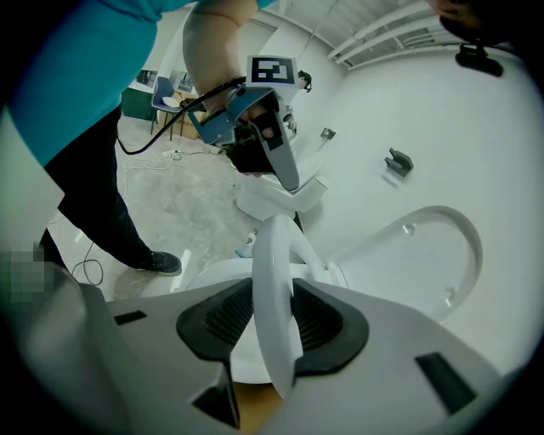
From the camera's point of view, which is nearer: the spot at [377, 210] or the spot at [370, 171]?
spot at [377, 210]

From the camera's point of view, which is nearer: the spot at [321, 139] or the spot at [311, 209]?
spot at [311, 209]

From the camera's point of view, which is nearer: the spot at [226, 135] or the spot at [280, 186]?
spot at [226, 135]

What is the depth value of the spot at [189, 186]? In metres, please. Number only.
1.025

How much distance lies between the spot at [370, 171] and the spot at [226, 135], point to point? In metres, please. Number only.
1.056

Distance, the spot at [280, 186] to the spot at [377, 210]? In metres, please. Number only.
0.703

